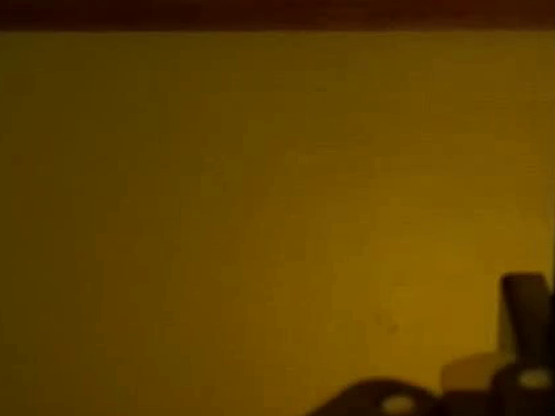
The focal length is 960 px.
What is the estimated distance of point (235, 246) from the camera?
177.1 cm

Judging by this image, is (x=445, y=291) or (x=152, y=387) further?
(x=152, y=387)

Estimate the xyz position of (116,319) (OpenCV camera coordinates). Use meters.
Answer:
(-0.303, 0.215, 1.890)

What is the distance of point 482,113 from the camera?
5.160ft

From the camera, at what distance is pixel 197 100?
1.72 m

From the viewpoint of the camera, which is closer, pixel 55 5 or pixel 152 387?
pixel 55 5

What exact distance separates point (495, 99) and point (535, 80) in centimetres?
7.2

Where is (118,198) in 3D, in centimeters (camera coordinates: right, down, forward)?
(-28.6, -1.6, 181.7)

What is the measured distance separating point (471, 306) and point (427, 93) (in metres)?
0.39

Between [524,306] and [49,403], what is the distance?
1.94 m

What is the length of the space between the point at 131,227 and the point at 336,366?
0.46 m

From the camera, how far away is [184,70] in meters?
1.71

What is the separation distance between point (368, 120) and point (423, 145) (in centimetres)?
10.3

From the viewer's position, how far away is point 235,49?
1.67 meters

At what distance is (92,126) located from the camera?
5.879 ft

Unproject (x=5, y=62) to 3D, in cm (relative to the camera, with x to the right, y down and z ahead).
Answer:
(-48.0, -26.0, 180.8)

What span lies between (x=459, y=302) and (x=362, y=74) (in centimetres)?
43.5

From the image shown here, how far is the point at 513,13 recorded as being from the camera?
56.08 inches

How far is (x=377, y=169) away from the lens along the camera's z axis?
5.423 ft

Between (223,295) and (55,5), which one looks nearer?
(55,5)

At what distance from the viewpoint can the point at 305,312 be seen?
1769 millimetres
